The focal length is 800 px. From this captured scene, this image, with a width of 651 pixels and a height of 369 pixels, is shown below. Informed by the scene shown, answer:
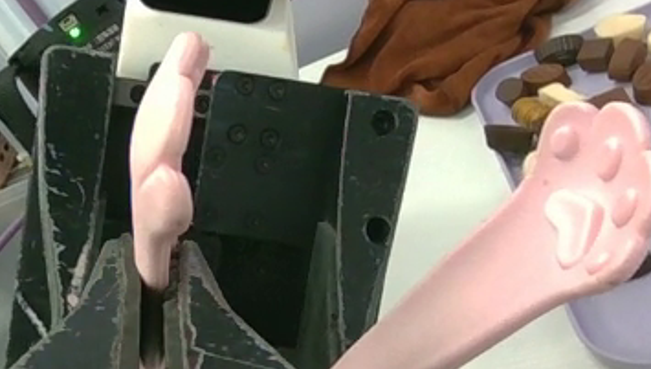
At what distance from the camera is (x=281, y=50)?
0.26 metres

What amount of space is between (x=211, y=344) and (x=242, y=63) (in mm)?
173

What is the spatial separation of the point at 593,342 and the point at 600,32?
0.27 metres

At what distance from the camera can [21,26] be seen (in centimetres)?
38.2

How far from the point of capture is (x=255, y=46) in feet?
0.84

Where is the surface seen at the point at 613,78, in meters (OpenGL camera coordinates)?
(0.202, 0.078, -0.622)

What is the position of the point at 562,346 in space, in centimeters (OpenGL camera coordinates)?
(13.0, -9.1, -48.6)

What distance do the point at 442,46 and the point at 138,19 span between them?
0.48 m

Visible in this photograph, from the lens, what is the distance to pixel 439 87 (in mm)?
698

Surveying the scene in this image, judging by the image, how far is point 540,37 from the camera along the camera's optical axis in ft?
2.28

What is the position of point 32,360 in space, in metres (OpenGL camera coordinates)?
(-0.033, -0.020, -0.085)

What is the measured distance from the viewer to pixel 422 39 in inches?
27.97

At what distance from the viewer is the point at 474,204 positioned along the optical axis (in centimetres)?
59.8

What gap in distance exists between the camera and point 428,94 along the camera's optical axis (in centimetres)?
69.1

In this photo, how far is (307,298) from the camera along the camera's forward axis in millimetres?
233
